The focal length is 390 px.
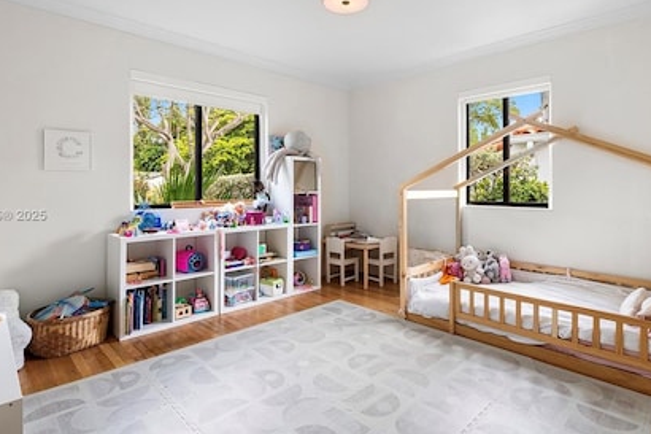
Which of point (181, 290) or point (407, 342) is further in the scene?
point (181, 290)

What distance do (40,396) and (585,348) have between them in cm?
325

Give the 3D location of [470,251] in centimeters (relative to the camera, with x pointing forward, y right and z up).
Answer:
(372, 145, -35)

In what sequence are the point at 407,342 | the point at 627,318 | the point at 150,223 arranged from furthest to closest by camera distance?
the point at 150,223 → the point at 407,342 → the point at 627,318

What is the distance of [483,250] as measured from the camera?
3957 mm

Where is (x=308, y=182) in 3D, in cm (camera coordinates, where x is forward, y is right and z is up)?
(461, -17, 41)

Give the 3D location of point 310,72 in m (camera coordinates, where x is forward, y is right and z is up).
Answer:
(4.70, -0.16, 1.75)

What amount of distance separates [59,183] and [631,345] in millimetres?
4197

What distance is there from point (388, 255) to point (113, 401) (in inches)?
127

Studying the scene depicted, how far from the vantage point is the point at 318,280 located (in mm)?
4576

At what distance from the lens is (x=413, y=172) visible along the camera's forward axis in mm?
4632

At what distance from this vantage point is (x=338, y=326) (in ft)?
10.7

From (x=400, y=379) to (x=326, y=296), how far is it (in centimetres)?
195

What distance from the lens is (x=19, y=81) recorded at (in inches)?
120

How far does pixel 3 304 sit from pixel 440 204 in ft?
12.9

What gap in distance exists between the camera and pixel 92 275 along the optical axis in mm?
3430

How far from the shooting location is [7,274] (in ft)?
10.0

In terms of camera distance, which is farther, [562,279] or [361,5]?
[562,279]

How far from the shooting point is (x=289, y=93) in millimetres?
4706

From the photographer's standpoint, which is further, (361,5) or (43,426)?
(361,5)

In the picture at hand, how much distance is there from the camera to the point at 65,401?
2264mm

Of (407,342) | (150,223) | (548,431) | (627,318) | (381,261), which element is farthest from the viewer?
(381,261)

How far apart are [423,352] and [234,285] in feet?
6.69
